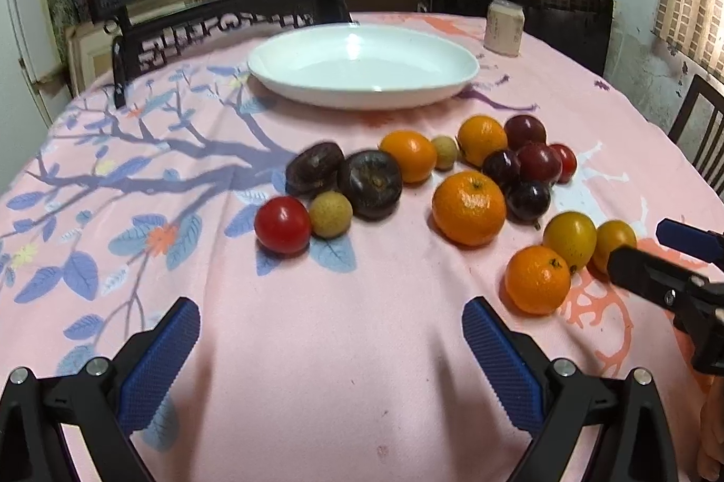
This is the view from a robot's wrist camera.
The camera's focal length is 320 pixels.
What distance separates the white plate from the camera?
approx. 36.4 cm
Would you mind estimating how wide the dark fruit near (369, 175) is?
approx. 3.9 cm
Determine the distance from the white plate near (330, 66) to the dark fruit near (369, 175).
approx. 23.0 cm
